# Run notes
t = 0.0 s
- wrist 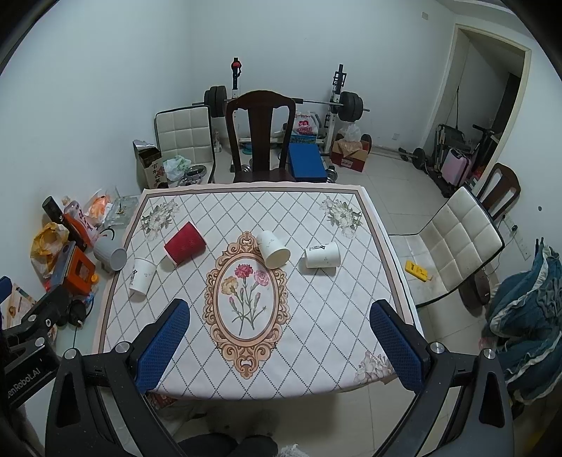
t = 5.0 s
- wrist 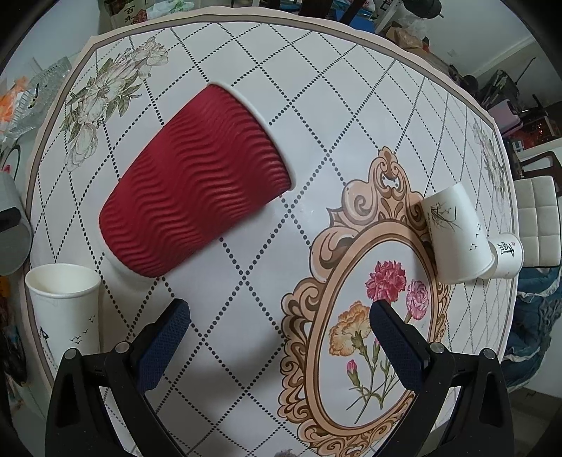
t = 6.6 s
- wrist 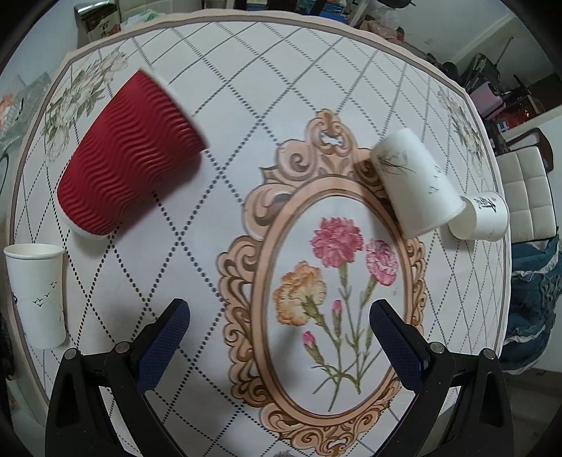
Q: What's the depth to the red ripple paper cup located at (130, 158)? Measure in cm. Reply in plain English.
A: It's roughly 9.9cm from the lens.
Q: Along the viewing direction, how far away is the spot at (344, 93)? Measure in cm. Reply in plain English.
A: It's roughly 20.4cm from the lens.
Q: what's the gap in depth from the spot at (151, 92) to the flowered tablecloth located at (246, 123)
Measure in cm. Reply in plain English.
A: It's 9.3cm farther away.
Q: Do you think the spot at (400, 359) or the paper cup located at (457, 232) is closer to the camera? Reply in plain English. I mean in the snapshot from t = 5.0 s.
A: The spot at (400, 359) is closer to the camera.
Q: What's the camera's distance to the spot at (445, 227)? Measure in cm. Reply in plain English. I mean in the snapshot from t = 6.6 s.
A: I'd say 21.7cm.
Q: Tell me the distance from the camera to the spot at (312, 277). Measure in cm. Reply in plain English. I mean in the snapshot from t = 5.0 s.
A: Looks like 17.5cm.
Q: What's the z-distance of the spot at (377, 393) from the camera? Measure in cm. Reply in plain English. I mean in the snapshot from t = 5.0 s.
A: 18.1cm or so.
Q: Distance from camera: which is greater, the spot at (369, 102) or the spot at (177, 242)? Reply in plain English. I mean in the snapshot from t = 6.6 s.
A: It would be the spot at (369, 102).
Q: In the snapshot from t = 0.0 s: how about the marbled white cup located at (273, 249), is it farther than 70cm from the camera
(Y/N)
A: N.
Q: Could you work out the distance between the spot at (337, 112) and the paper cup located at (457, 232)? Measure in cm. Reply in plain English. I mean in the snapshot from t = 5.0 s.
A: Approximately 16.6cm.
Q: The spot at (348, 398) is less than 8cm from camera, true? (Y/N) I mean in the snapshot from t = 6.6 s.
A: N.
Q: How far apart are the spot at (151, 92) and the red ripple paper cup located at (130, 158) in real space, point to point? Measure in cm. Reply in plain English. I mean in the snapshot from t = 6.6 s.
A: roughly 4.1cm
